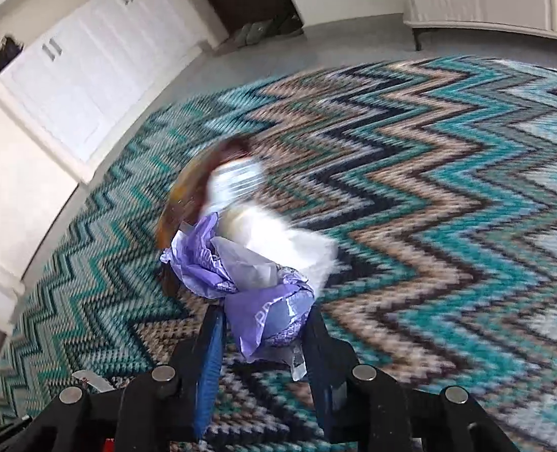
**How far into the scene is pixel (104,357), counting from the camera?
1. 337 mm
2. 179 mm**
2. 179 mm

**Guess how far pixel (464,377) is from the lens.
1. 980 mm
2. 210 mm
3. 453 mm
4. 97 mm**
4. 97 mm

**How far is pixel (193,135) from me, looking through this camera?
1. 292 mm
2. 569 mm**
1. 292 mm

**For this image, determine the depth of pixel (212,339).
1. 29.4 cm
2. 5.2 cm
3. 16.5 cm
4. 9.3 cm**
4. 9.3 cm

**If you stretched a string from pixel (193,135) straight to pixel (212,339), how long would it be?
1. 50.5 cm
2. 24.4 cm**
2. 24.4 cm

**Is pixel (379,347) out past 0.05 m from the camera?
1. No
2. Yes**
2. Yes

